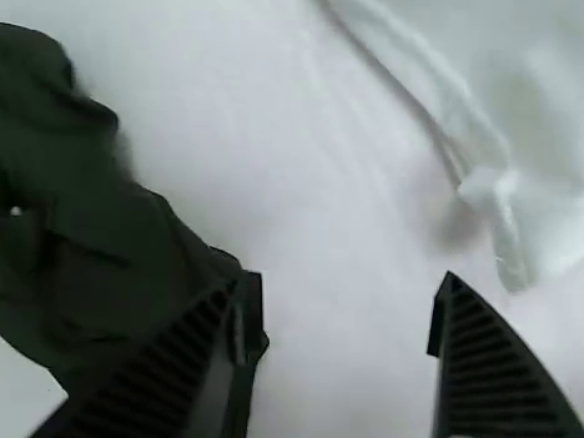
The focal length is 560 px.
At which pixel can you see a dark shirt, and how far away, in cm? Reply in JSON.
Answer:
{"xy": [3, 199], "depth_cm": 22.1}

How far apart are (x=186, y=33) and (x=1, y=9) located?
9.5 centimetres

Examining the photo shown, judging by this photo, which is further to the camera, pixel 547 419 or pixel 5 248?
pixel 5 248

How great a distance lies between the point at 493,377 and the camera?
9.5 cm

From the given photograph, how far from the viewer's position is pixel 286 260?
242 mm

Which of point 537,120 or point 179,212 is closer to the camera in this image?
point 537,120

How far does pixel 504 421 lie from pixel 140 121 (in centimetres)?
20.4

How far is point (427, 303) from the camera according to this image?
226mm

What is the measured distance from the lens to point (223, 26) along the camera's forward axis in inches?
8.79

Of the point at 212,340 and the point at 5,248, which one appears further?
the point at 5,248

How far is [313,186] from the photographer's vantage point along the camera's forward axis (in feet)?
0.75

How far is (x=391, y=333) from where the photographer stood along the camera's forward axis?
23.5cm

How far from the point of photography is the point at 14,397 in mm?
323

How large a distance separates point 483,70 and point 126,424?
0.17 metres

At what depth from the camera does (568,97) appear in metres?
0.19

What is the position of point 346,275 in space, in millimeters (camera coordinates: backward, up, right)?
(-235, -23, 23)

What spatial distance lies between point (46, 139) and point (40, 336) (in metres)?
0.08

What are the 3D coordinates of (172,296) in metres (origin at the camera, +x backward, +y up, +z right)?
(-0.221, -0.030, -0.047)
